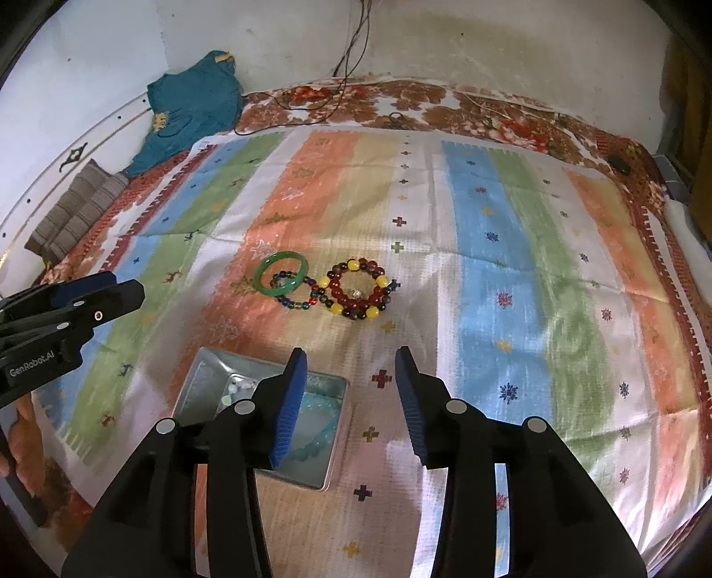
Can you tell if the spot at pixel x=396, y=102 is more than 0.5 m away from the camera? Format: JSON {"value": true}
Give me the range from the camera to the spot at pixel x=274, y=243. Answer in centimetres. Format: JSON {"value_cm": 38.3}
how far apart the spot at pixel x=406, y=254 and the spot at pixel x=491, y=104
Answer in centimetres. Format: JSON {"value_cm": 69.6}
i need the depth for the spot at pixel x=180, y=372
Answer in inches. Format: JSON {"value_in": 10.3}
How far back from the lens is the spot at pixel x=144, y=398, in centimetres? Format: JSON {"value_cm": 23.8}
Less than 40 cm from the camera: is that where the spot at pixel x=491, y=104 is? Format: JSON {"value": false}
